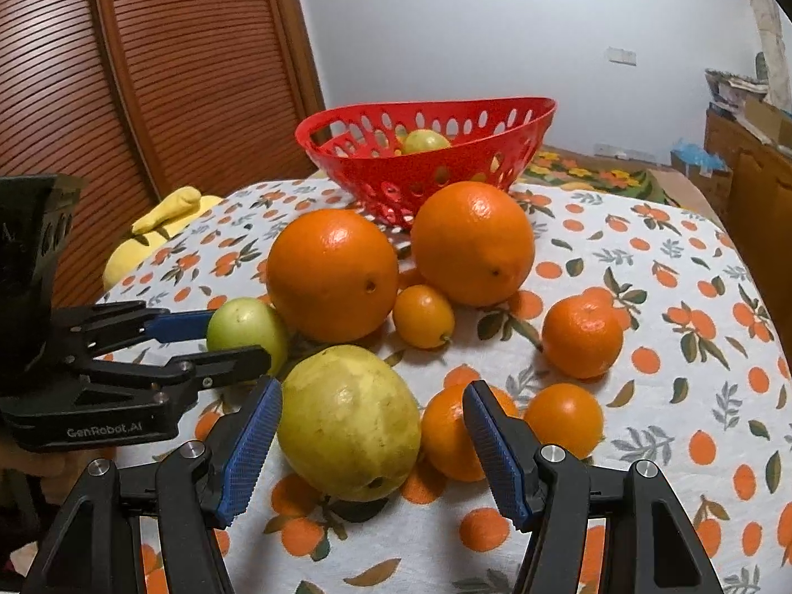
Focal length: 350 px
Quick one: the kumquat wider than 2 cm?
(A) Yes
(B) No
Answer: (A)
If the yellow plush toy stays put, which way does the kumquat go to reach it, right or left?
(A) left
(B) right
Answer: (A)
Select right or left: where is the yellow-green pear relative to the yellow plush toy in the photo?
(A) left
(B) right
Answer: (B)
